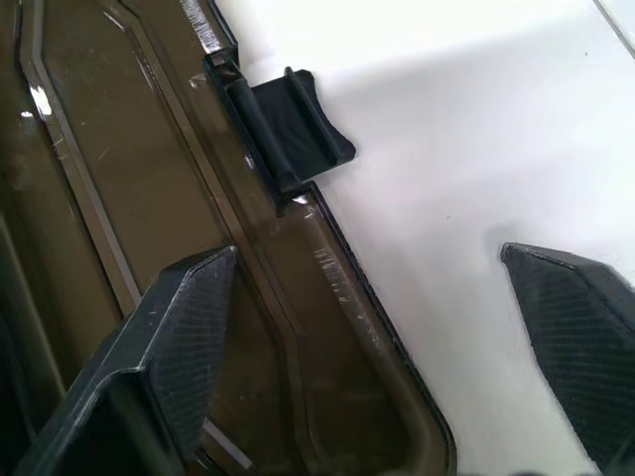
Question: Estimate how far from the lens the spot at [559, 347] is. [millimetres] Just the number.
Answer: 79

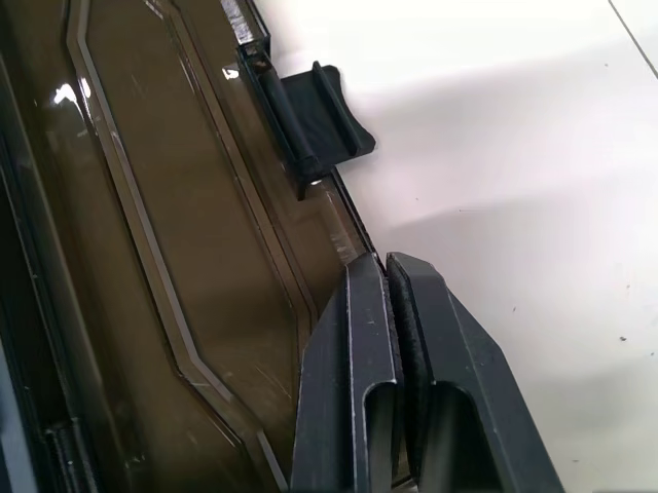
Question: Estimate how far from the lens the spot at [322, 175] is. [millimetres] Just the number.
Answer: 98

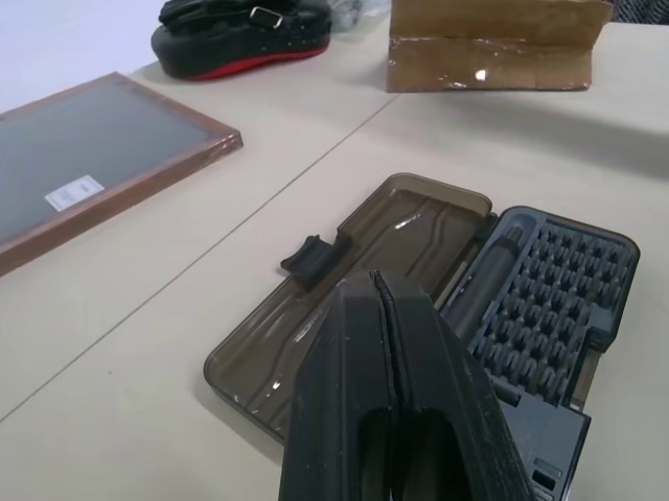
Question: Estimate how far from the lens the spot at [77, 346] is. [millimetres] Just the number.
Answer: 241

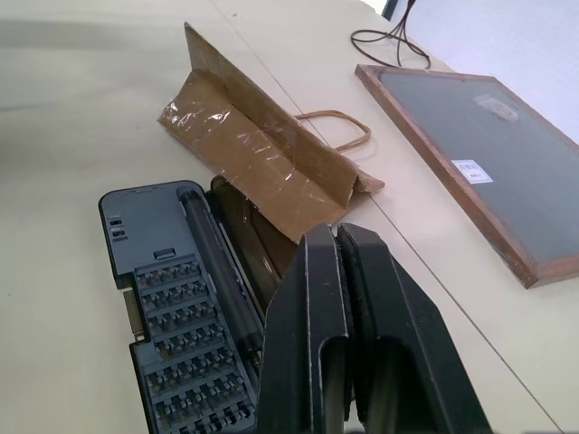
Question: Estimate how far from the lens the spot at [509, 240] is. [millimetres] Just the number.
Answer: 342

